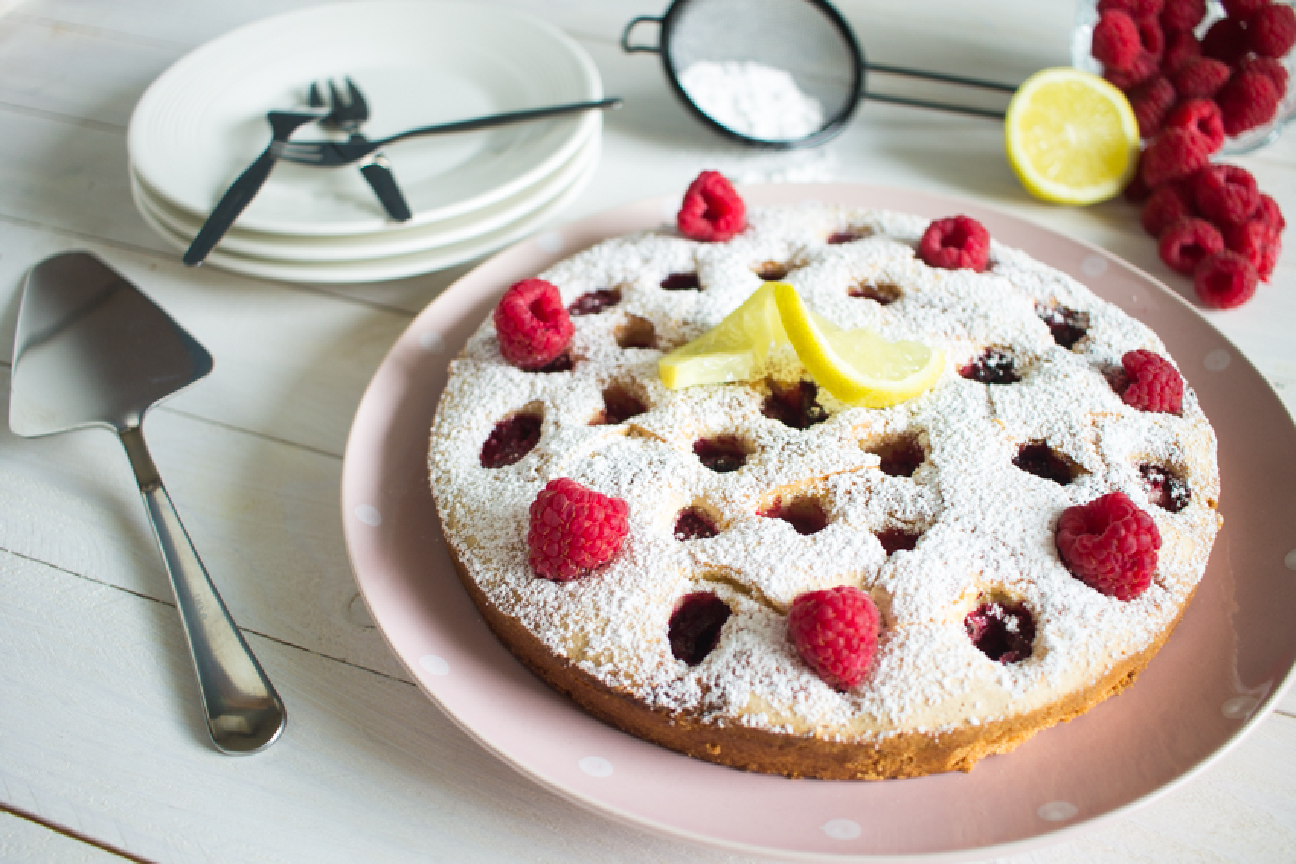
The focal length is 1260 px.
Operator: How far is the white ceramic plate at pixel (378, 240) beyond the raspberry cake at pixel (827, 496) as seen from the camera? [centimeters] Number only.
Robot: 10.6
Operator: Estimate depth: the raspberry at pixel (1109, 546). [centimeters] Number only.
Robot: 35.2
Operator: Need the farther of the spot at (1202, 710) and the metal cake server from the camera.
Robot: metal cake server
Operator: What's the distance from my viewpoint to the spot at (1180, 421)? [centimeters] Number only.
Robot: 40.4
